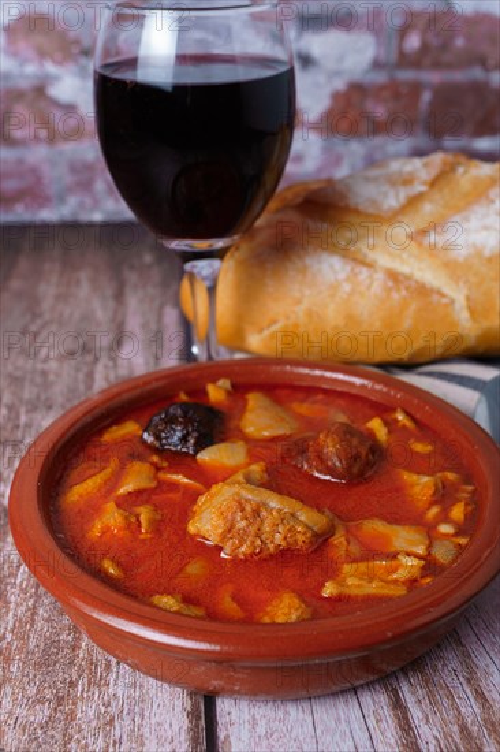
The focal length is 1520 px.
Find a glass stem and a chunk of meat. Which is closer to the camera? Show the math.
Glass stem: pixel (204, 309), depth ≈ 66.8 cm
Chunk of meat: pixel (256, 521), depth ≈ 49.2 cm
Compare the depths: 49.2 < 66.8
Answer: chunk of meat
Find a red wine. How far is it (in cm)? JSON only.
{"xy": [196, 140], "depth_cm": 60.9}
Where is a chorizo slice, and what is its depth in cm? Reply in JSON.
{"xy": [338, 453], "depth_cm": 52.3}
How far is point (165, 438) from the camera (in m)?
0.546
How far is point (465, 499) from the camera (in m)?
0.518
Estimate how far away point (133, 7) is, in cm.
62.5
